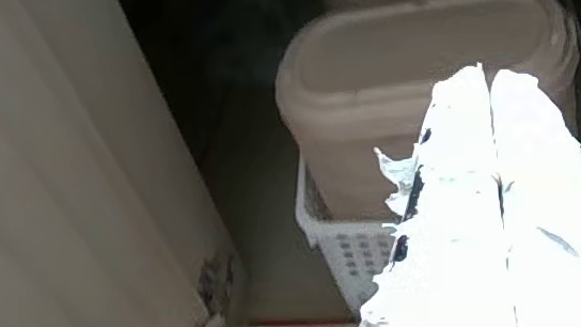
1. For the spot at pixel (283, 71) and the spot at pixel (69, 183), which is farther from the camera?
spot at pixel (283, 71)
2. How far away does the spot at pixel (242, 25) sit from the point where this was shot? In meters, please. Just the number.
1.038
3. Which one is deeper in the image, the spot at pixel (104, 8) or the spot at pixel (35, 207)?
spot at pixel (104, 8)
4. Who's farther from the camera here, the spot at pixel (258, 206) or the spot at pixel (348, 26)?
spot at pixel (258, 206)
5. What is the distance between the spot at pixel (283, 71) and the spot at pixel (258, 206), measured point to point? In meters, please. Just the number.
0.338
6. How far off is the spot at pixel (104, 8) from the spot at pixel (242, 25)? In meters, please. Just the number.
0.534
